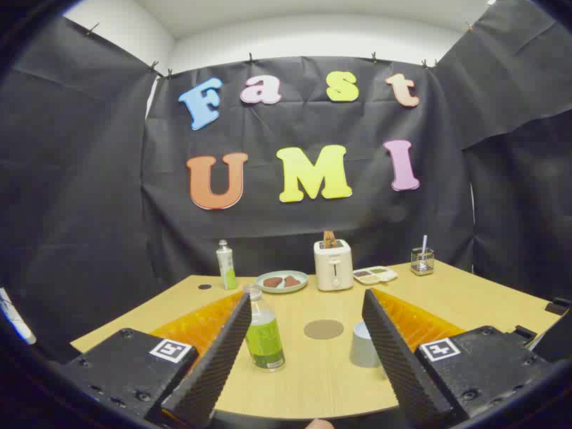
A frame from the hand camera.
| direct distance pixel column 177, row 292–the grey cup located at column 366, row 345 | 712 millimeters. |
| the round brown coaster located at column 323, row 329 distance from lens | 474 millimeters. |
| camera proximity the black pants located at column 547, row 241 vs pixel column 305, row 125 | Not found. |
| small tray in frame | Yes. |
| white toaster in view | Yes. |
